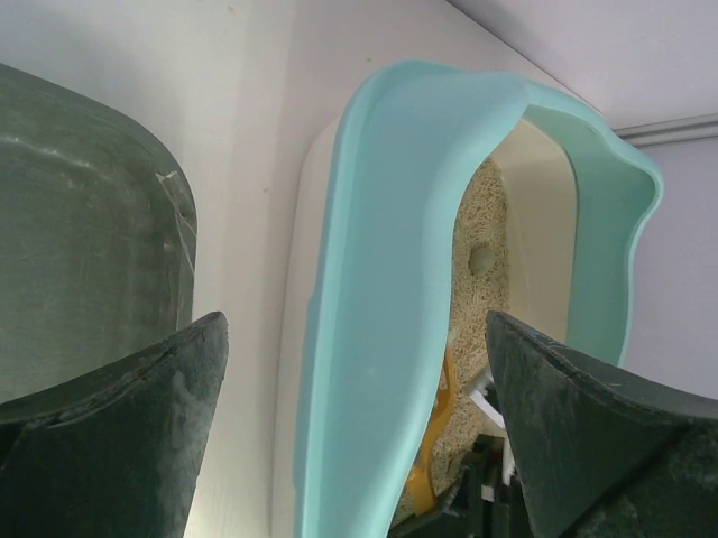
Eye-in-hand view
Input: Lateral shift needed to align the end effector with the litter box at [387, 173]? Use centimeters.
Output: 1.8 right
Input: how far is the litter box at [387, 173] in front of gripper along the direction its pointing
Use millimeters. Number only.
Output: 128
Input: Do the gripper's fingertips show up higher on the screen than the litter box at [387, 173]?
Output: no
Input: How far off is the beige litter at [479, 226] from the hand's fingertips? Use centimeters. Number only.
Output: 37.6
